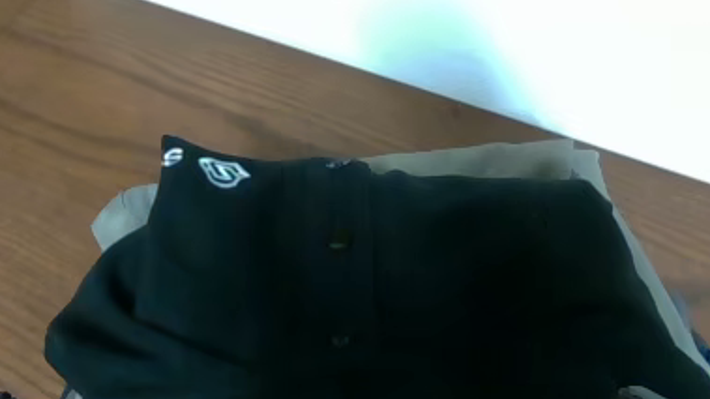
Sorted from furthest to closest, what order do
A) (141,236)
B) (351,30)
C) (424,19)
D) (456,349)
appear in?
1. (351,30)
2. (424,19)
3. (141,236)
4. (456,349)

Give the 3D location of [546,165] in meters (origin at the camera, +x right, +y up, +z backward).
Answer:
(0.095, 0.017, -0.312)

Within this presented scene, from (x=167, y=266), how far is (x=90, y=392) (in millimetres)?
55

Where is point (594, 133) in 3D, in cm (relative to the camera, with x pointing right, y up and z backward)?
(16.3, 4.5, -42.6)

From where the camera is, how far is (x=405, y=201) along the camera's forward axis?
257 millimetres

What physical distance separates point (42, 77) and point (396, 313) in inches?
14.39

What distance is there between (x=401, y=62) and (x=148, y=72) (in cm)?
19.2

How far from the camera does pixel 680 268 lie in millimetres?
386

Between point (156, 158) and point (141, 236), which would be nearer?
point (141, 236)

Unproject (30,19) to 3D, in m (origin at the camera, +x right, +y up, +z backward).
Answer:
(-0.267, 0.148, -0.484)

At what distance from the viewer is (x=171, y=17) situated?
0.490m

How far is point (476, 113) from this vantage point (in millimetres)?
446

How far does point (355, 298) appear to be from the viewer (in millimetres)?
233

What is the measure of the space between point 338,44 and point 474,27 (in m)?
0.107

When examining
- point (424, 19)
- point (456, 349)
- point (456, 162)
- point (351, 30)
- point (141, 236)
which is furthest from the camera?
point (351, 30)

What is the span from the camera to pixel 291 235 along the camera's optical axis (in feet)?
0.815

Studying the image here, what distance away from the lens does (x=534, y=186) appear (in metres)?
0.267

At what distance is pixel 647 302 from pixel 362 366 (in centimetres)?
10.9

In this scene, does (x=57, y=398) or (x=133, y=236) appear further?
(x=57, y=398)

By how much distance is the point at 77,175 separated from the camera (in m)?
0.407

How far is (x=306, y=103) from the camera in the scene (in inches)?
17.57

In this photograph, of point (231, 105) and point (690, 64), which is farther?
point (231, 105)

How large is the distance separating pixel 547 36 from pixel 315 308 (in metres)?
0.240
